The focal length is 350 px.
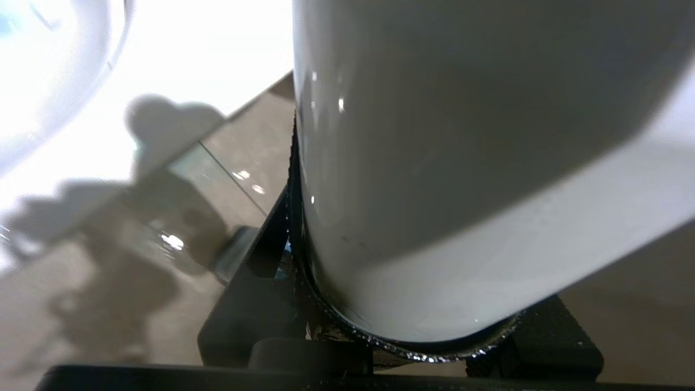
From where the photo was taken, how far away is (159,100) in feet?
0.719

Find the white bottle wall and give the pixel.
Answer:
(434, 190)

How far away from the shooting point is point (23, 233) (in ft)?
0.622

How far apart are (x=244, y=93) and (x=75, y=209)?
0.126 meters

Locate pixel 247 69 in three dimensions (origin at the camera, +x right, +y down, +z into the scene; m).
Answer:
(-0.071, -0.090, 0.246)

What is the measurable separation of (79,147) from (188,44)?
90mm

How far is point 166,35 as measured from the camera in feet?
0.710

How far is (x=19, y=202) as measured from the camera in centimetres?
18.8

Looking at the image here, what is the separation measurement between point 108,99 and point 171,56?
4.6cm

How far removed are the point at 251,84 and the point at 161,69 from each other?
0.187 ft

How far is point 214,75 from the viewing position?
235mm

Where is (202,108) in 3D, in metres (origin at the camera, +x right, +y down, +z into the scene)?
(-0.098, -0.059, 0.233)

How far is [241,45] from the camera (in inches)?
9.50

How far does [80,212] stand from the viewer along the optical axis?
0.204 metres

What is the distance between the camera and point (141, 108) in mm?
215
